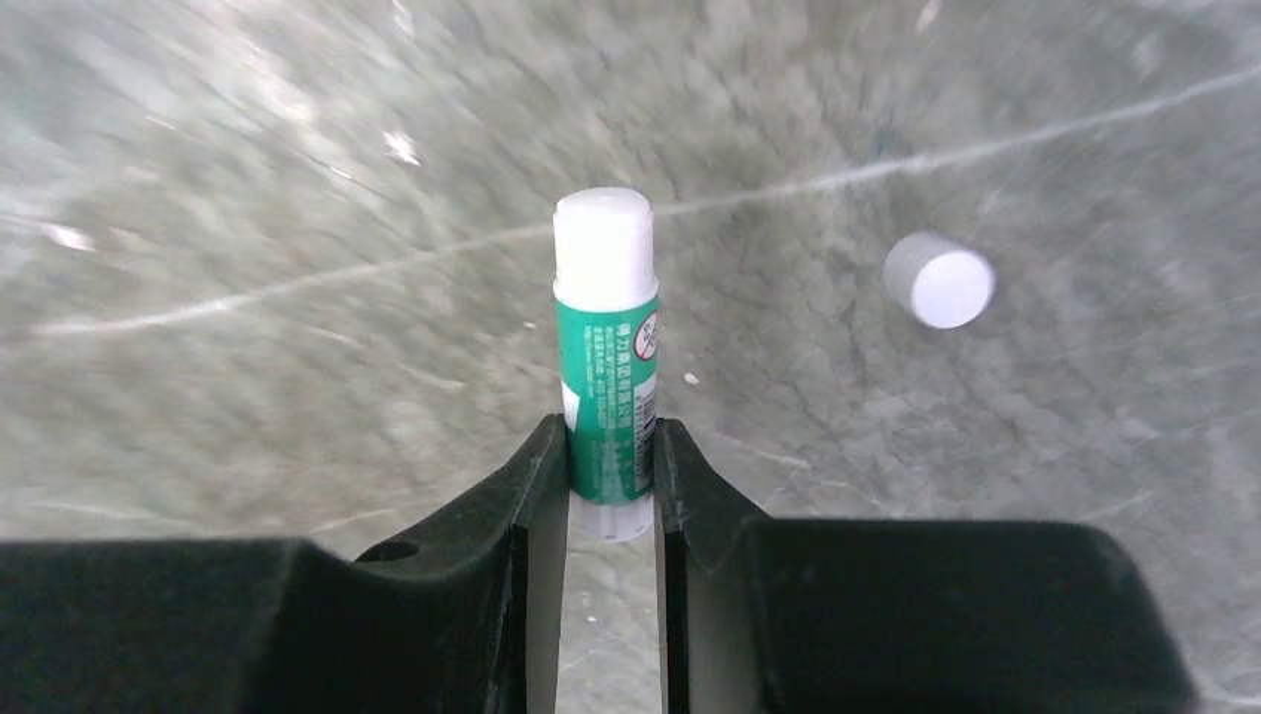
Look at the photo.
### Looking at the picture, what's the actual width of the white cap located at (939,275)? Round it. Answer in a sentence.
To fit around the white cap located at (939,275), the fingers should spread 0.03 metres.

### Which is nearest the camera out of the cylindrical green plastic glue stick located at (601,222) and the white cap located at (939,275)? Answer in a sentence.
Between the cylindrical green plastic glue stick located at (601,222) and the white cap located at (939,275), the lens is nearest to the cylindrical green plastic glue stick.

### I'm wondering whether the cylindrical green plastic glue stick located at (601,222) is less wide than 0.03 metres.
yep

### Quick check: how far is the white cap located at (939,275) from the cylindrical green plastic glue stick located at (601,222)? Round it. Answer in a sentence.
Taking depth into account, the white cap located at (939,275) and the cylindrical green plastic glue stick located at (601,222) are 0.09 metres apart.

